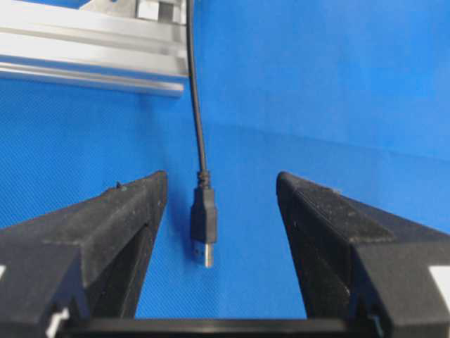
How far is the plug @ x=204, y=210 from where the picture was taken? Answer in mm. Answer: 218 millimetres
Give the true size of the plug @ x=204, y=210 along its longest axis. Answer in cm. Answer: 4.6 centimetres
